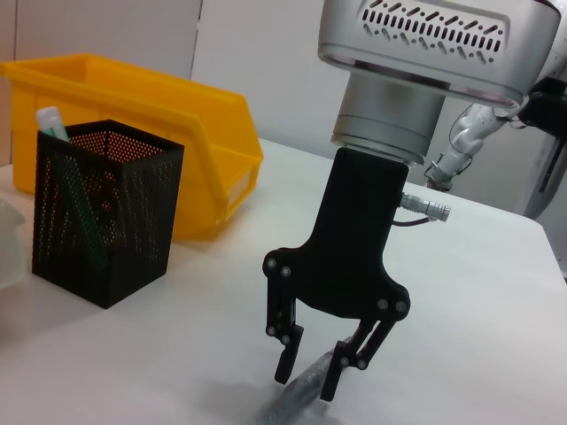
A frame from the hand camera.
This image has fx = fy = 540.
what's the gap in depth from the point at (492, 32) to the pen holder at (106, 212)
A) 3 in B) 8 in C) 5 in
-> C
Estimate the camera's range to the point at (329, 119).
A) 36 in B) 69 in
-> A
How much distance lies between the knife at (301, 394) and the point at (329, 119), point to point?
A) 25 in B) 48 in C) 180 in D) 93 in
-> A
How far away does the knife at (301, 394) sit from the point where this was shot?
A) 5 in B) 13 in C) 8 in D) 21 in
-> B
